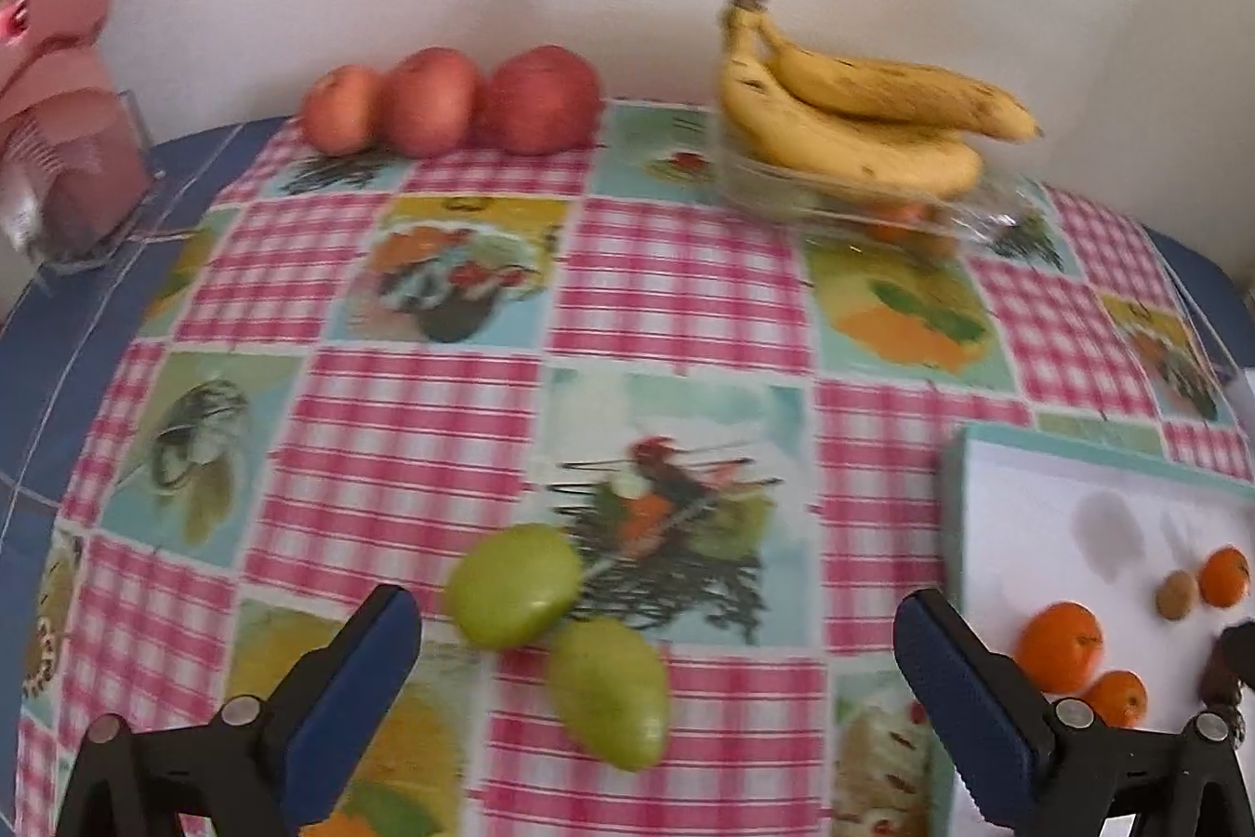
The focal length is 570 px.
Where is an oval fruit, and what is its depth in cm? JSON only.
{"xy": [515, 582], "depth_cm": 17.6}
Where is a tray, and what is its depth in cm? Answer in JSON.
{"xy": [1048, 520], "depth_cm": 22.5}
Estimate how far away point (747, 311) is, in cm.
27.4
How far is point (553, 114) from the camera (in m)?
0.31
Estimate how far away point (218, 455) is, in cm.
22.4
